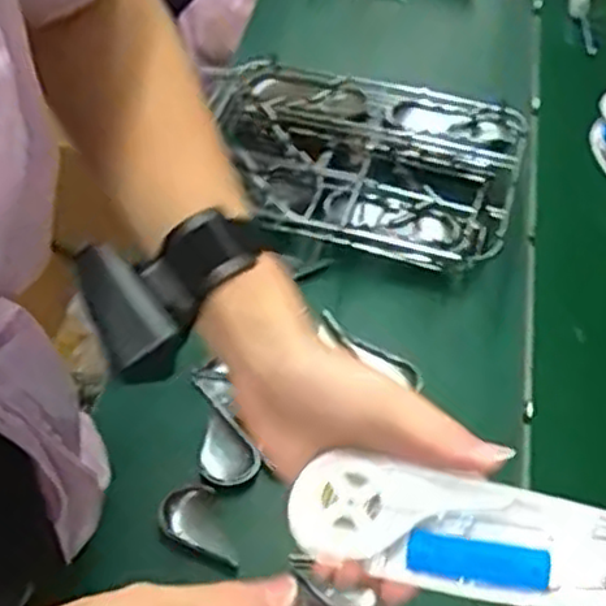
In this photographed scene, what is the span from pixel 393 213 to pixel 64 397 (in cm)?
43.4

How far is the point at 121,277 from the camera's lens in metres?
0.417

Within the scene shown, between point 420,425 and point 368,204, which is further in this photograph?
point 368,204

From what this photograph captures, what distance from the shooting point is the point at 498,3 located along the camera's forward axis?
1.236 meters

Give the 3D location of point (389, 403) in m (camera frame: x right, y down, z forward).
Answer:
(0.037, 0.043, 0.347)

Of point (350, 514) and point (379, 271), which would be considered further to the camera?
point (379, 271)

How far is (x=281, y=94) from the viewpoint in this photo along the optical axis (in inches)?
37.39

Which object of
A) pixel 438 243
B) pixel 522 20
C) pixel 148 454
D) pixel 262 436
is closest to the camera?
pixel 262 436

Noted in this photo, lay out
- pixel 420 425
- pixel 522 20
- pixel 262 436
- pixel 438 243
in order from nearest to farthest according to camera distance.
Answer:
pixel 420 425, pixel 262 436, pixel 438 243, pixel 522 20

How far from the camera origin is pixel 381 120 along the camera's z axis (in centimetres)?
92.0

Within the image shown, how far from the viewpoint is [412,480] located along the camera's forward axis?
37.0cm

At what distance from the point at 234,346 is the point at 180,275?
1.80 inches

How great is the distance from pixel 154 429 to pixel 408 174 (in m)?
0.416

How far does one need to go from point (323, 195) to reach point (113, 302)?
0.506 m

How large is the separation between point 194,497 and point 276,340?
343 millimetres

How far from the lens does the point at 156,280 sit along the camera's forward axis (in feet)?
1.356

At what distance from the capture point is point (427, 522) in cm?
37.0

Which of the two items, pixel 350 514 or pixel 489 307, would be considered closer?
pixel 350 514

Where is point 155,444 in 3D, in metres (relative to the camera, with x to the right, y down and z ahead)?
(-0.131, 0.127, 0.745)

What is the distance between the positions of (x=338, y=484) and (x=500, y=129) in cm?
62.4

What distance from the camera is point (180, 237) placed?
41.2cm

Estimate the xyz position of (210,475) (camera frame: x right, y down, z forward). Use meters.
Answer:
(-0.079, 0.147, 0.699)

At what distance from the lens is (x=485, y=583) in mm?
358
